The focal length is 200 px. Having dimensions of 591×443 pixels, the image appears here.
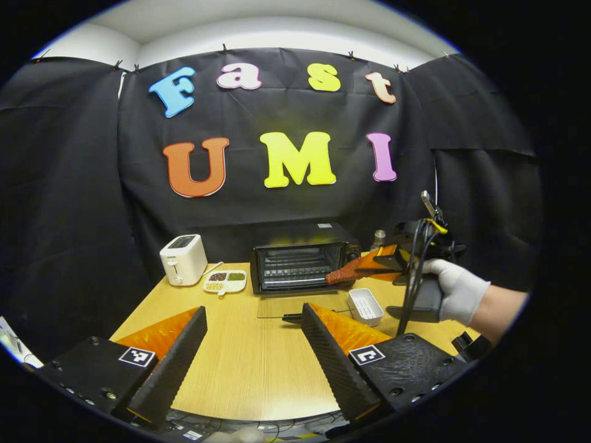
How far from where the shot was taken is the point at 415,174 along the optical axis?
0.949m

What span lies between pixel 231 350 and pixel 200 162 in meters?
0.793

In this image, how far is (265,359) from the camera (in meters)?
0.331

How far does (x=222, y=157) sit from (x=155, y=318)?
0.736 m

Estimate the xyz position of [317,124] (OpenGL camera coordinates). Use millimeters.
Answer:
(121, 502, -822)

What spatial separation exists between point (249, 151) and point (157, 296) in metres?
0.740

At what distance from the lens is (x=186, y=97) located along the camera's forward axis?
0.650 metres

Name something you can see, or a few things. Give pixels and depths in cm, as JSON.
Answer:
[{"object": "white tray", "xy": [366, 306], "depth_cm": 51.1}, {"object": "white toaster", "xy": [182, 259], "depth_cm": 56.2}, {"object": "divided snack dish", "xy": [226, 280], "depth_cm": 63.4}, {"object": "black electric oven", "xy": [303, 265], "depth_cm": 67.6}]

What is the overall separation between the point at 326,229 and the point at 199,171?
0.587 m

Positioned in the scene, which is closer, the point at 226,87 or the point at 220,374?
the point at 220,374

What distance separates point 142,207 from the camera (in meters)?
0.701

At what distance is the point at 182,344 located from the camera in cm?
7.8

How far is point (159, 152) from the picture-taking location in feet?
2.232

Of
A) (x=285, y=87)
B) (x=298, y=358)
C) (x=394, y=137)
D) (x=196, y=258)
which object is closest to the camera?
(x=298, y=358)

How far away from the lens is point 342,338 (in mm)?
95

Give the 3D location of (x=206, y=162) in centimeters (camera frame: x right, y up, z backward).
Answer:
(-37.1, 29.4, -75.6)

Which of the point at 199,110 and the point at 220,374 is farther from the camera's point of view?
the point at 199,110

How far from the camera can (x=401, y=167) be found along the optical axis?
937mm
